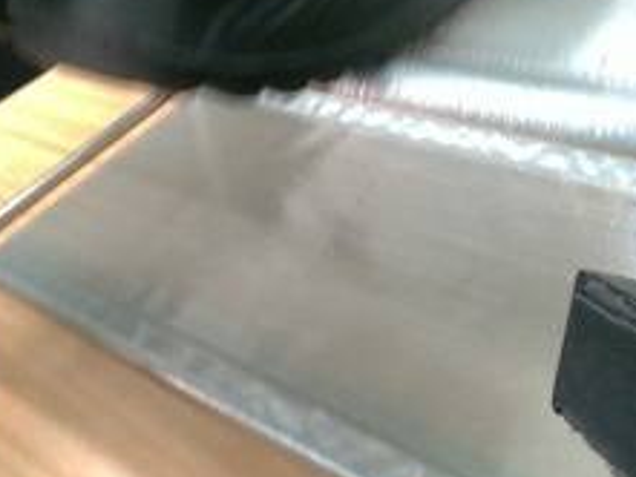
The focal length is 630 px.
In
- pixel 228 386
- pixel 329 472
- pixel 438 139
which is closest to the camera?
pixel 329 472

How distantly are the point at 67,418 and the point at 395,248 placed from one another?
0.682 feet

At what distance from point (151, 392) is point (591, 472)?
0.202m

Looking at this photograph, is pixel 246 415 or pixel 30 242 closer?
pixel 246 415

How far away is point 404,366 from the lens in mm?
320

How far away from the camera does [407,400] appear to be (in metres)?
0.306

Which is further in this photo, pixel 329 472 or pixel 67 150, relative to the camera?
pixel 67 150

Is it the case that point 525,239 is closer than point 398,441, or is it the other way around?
point 398,441

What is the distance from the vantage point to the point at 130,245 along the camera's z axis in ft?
1.318

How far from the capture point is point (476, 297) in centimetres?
35.0

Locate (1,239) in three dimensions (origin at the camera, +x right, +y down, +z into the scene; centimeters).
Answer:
(-22.6, 0.1, 41.6)

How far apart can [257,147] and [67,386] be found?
227 mm

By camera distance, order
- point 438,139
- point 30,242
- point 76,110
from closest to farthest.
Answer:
point 30,242 → point 438,139 → point 76,110

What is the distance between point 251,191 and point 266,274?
8.2 cm

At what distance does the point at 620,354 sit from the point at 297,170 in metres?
0.370

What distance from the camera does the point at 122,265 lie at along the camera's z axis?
1.274ft

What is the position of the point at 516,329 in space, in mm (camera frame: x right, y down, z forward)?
(97, 46, 333)

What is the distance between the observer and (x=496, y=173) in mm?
424

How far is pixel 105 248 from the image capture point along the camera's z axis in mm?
401

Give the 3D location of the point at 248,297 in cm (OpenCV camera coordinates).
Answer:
(-4.1, 3.4, 36.0)

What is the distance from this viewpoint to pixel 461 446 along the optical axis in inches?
11.30

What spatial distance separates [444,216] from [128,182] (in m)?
0.225

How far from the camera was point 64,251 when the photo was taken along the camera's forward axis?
0.402 meters
